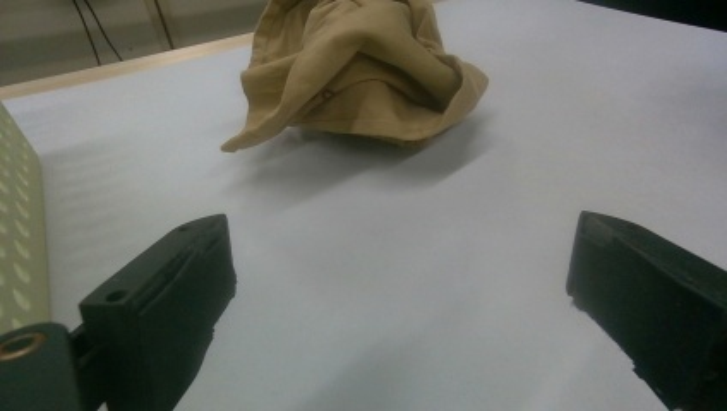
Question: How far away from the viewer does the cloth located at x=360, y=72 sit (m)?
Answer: 0.207

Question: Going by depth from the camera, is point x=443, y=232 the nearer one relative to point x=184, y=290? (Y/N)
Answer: N

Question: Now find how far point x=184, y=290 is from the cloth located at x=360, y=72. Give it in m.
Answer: 0.166

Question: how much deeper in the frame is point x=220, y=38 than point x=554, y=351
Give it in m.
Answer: 1.236

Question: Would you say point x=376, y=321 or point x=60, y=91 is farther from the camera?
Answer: point x=60, y=91

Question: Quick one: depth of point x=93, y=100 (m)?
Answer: 0.300

